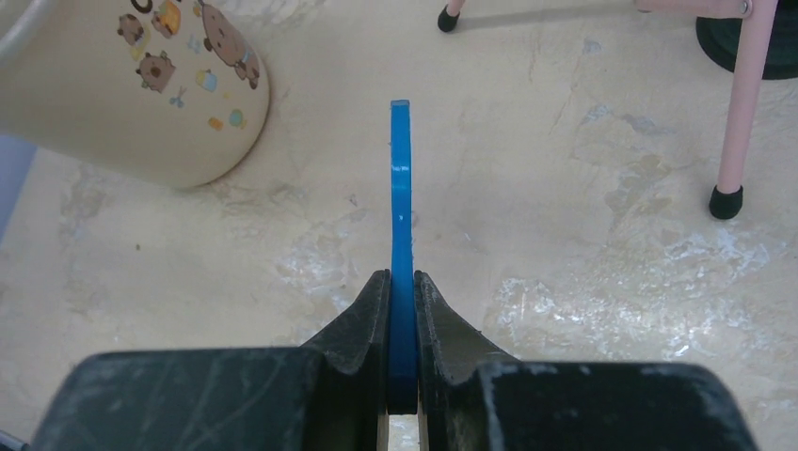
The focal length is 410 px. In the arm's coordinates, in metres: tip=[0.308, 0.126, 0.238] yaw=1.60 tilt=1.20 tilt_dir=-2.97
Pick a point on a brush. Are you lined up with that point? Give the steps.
Brush: pixel (402, 225)
Where the gripper would land, going straight down: (493, 349)
Gap right in the picture: about 0.003 m
Gap up in the picture: about 0.027 m
Picture right, in the arm's axes = (cos(yaw), sin(yaw)) = (cos(1.60), sin(1.60)) = (-0.029, 1.000)
Picture up, in the arm's axes = (-sin(yaw), cos(yaw)) = (-1.000, -0.029)
Move = gap right * picture right + gap up * picture up = 0.003 * (-0.029, 1.000) + 0.027 * (-1.000, -0.029) = (-0.027, 0.002) m
Goal = tip + move = (0.308, 0.126) + (-0.027, 0.002) = (0.281, 0.128) m
Length of the move = sqrt((-0.027)^2 + 0.002^2) = 0.027 m
Lined up (within 0.02 m)? 0.027 >= 0.02, so no
